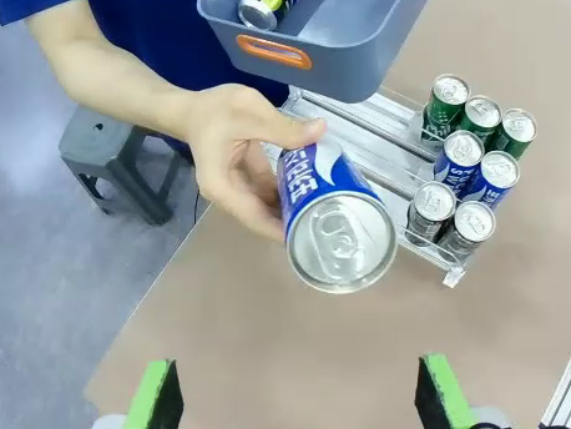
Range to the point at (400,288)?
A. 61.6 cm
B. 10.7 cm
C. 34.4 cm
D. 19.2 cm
A
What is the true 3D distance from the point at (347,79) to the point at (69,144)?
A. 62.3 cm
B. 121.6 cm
B
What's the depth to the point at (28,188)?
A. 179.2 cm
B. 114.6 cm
A
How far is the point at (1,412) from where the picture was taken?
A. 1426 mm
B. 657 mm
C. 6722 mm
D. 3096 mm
A
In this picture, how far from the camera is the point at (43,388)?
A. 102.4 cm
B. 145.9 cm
B
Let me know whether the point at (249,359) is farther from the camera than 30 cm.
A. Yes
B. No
A
